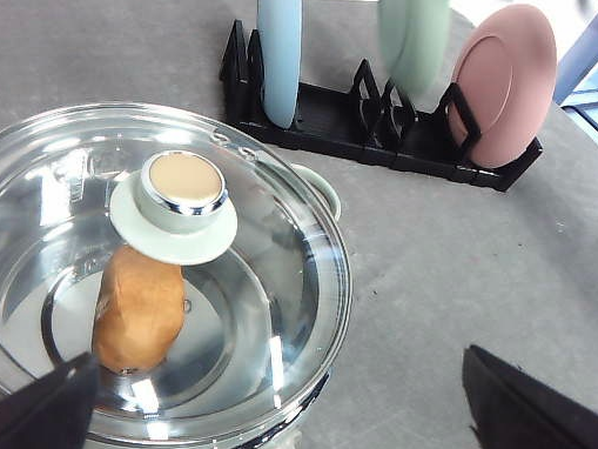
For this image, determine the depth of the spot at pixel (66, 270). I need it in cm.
Around 39.3 cm

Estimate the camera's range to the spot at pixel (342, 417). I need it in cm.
Around 44.7 cm

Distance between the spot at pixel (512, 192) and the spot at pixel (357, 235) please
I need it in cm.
Around 30.0 cm

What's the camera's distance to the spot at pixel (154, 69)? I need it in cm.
Around 66.1 cm

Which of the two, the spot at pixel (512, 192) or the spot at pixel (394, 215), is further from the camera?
The spot at pixel (512, 192)

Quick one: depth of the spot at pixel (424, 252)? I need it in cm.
Around 62.0 cm

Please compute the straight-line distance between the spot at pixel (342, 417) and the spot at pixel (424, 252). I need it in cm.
Around 24.3 cm

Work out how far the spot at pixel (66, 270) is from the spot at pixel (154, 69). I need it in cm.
Around 35.0 cm

